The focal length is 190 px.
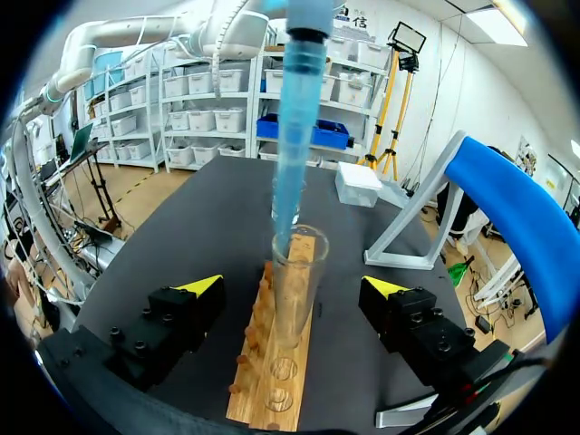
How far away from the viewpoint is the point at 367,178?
472 millimetres

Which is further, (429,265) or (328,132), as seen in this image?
(328,132)

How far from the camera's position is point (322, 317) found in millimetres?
237

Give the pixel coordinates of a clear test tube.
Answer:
[296,290]

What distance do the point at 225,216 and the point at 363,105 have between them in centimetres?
162.4

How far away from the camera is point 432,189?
0.223m

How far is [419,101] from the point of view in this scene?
64.76 inches

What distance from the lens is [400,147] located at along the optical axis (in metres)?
2.037

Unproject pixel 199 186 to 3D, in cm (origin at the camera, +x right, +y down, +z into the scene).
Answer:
(-25.8, -7.0, 47.9)

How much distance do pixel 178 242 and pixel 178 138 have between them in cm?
248.7

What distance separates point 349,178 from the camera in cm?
45.7

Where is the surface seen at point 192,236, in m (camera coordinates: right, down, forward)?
(-0.194, 0.049, 0.330)

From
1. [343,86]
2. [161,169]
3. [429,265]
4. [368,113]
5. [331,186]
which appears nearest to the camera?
[429,265]

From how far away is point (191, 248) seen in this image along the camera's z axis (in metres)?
0.307

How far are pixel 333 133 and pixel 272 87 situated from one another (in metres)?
0.709

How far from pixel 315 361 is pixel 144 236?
38.3 cm

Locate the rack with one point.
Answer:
(273, 381)

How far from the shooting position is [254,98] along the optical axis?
4.960 ft

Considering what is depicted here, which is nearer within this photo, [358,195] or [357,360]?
[357,360]
